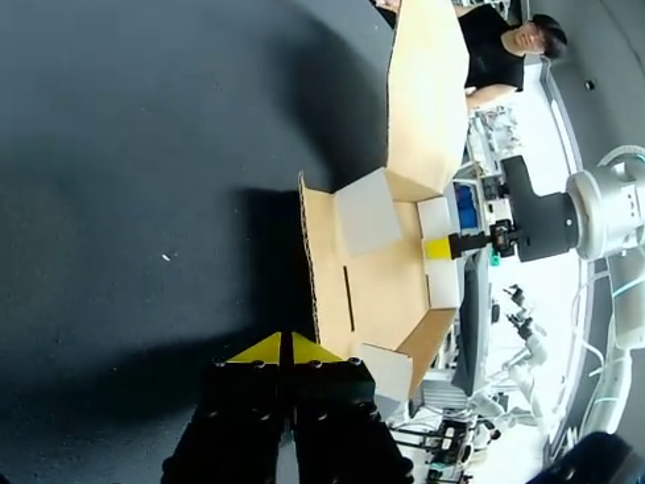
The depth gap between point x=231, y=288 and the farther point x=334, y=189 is 7.2 centimeters.
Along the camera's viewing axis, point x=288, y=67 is 15.7 centimeters out.
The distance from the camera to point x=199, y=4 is 10.0 centimeters.
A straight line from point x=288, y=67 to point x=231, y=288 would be 14.3 centimeters long.
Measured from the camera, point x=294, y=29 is 17.1 centimeters away.
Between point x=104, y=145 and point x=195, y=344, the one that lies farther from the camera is point x=195, y=344.
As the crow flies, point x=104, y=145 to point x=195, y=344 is 7.9 centimeters.
